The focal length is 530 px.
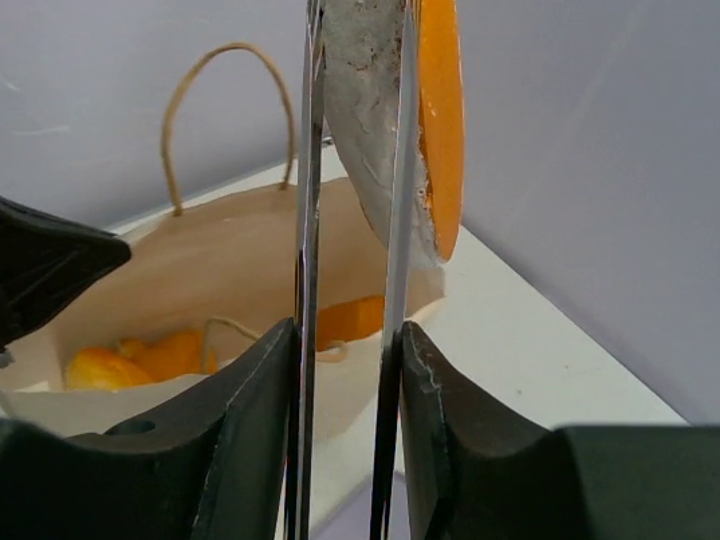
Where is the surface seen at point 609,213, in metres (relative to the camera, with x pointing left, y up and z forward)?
(-0.322, 0.073, 0.669)

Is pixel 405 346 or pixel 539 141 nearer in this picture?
pixel 405 346

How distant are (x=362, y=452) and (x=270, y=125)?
0.536 m

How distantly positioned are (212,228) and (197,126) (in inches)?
16.70

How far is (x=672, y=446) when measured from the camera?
33 mm

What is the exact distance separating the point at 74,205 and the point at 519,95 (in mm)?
603

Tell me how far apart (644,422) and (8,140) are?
84.5 cm

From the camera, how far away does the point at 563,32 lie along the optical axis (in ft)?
2.018

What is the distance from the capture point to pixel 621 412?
690 mm

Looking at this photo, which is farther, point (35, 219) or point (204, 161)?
point (204, 161)

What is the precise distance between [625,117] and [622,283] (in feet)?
0.724

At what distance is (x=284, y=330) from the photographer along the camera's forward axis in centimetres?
13.4

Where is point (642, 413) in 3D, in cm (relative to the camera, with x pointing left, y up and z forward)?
(-38.3, -19.4, 69.6)

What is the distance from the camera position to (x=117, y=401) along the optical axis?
0.278 m

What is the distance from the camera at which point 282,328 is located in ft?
0.445

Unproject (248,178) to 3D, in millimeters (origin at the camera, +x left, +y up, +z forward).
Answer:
(174, 142, 826)

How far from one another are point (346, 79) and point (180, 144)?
65.3 cm

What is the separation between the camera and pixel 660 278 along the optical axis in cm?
65.3

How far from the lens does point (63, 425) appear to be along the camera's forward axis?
28.1 cm

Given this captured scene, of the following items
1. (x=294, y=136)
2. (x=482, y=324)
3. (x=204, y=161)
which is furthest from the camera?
(x=294, y=136)

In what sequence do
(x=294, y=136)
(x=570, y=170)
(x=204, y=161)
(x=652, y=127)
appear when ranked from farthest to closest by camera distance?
(x=294, y=136)
(x=204, y=161)
(x=570, y=170)
(x=652, y=127)

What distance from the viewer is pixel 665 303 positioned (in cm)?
66.2

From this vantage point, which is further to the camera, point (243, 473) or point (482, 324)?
point (482, 324)
